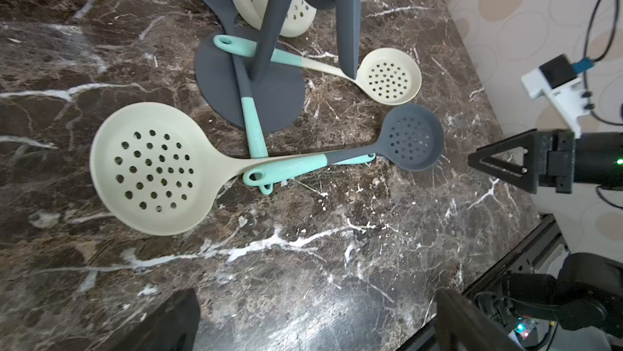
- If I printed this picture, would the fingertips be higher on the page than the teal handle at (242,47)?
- No.
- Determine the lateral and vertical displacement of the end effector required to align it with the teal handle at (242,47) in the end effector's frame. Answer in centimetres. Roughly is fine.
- Left 8cm, then up 7cm.
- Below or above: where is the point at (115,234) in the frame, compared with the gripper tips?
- Above.
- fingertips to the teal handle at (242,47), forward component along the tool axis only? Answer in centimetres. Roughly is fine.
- Approximately 25cm.
